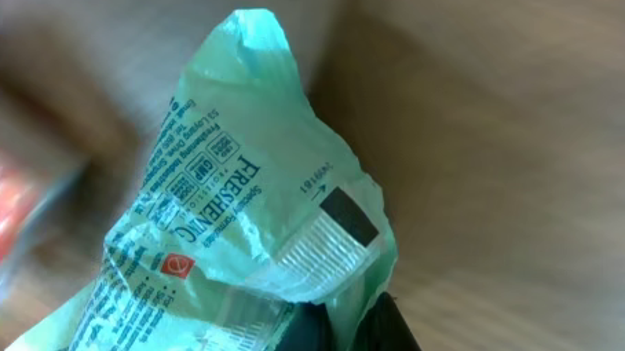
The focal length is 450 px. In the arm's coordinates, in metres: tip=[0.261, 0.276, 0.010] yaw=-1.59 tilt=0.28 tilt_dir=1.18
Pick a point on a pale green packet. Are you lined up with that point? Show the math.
Pale green packet: pixel (252, 231)
Where the gripper would land: (349, 312)
Error right in the image ≈ -0.014 m
Error up in the image ≈ 0.025 m
Image right, in the arm's axes = (cos(yaw), sin(yaw)) = (cos(-1.59), sin(-1.59)) = (-0.019, -1.000)
Image up, in the arm's axes = (-sin(yaw), cos(yaw)) = (1.000, -0.019)
Move = error right × image right + error up × image up = -0.014 × (-0.019, -1.000) + 0.025 × (1.000, -0.019) = (0.025, 0.014) m
Goal = tip + move = (0.261, 0.276) + (0.025, 0.014) = (0.286, 0.290) m
Distance to move = √(0.025² + 0.014²) = 0.029 m
Lined up (within 0.02 m)? 0.029 ≥ 0.02, so no
